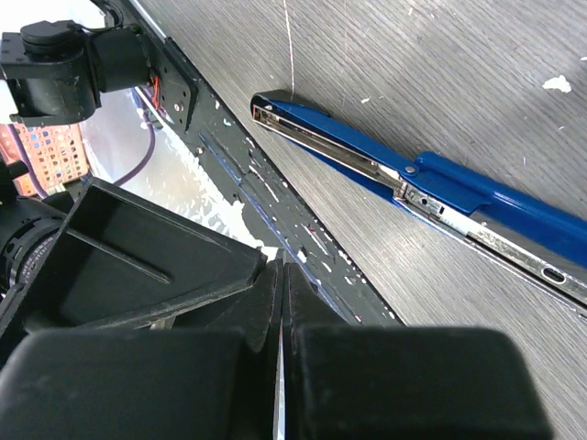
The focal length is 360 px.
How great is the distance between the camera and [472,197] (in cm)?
19.6

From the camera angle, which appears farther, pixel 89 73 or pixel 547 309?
pixel 89 73

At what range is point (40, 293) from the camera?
14.0cm

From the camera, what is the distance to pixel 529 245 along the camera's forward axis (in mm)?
174

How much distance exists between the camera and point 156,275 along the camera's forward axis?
0.449 feet

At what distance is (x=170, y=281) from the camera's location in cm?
13.5

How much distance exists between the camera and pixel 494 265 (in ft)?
0.713

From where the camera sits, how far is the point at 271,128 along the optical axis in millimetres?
275

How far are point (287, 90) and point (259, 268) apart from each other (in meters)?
0.199

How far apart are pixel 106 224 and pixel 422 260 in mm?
204

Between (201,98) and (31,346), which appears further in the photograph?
(201,98)

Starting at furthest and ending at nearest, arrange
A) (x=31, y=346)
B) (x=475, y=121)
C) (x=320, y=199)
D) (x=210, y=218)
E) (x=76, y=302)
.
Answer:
(x=210, y=218) → (x=320, y=199) → (x=475, y=121) → (x=76, y=302) → (x=31, y=346)

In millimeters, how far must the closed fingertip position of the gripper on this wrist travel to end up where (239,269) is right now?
26

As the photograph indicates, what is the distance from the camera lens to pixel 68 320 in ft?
0.472

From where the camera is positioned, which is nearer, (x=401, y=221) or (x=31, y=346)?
(x=31, y=346)

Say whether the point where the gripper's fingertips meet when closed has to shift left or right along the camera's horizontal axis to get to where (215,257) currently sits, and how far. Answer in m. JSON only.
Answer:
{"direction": "left", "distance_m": 0.024}

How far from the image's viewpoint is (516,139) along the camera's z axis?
0.180 meters

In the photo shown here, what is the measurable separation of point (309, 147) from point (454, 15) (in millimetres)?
114

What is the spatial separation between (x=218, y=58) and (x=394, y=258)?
241 mm

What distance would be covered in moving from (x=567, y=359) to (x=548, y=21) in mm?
182

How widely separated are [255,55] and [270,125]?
6.7cm

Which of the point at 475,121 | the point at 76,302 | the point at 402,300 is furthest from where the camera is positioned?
the point at 402,300

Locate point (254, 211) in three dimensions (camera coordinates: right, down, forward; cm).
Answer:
(-3.7, -1.4, 39.6)

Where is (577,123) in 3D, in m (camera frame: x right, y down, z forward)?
(0.130, -0.045, 0.160)

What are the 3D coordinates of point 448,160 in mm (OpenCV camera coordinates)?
(94, -37, 211)

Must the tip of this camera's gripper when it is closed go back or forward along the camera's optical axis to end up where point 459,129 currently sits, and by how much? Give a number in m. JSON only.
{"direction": "forward", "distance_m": 0.050}

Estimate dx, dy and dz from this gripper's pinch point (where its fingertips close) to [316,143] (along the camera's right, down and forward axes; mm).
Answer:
(22, -74, 103)
